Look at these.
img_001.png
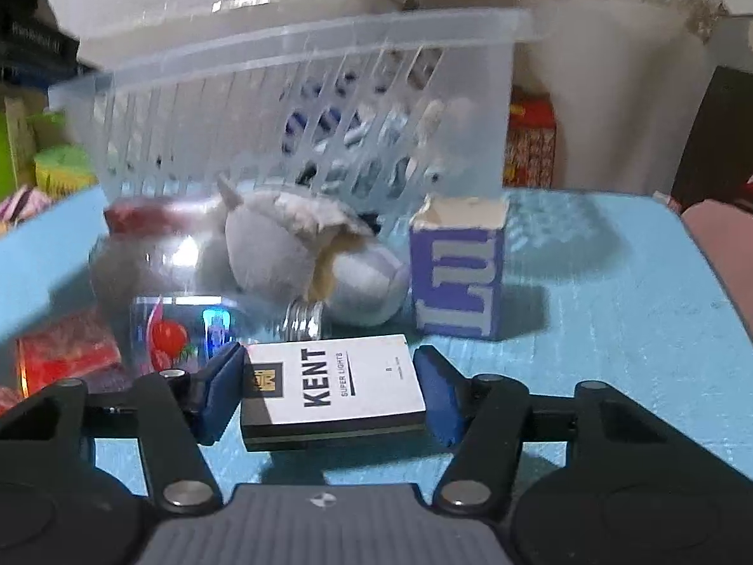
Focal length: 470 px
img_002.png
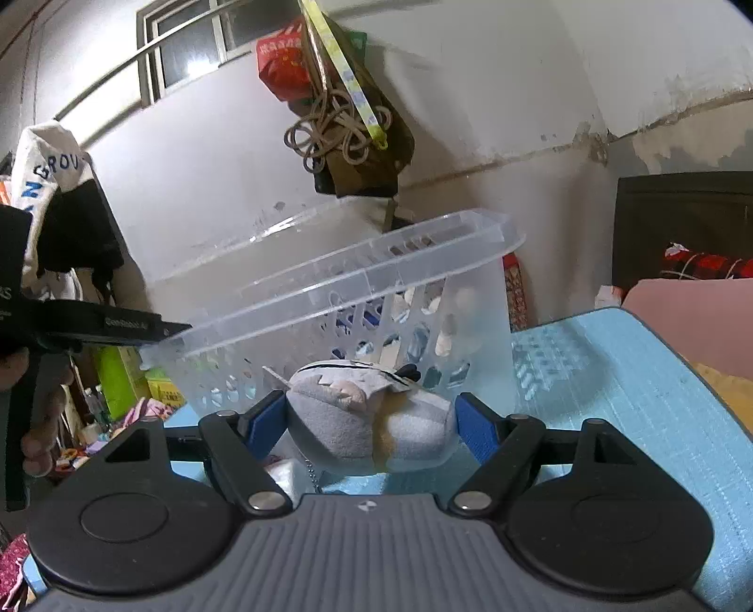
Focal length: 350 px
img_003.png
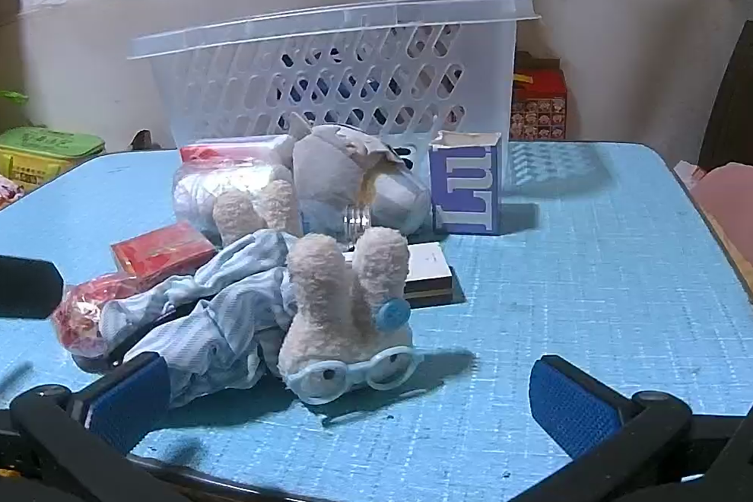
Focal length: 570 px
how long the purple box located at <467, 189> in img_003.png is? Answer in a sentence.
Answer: Measured end to end, the purple box located at <467, 189> in img_003.png is approximately 5.4 cm.
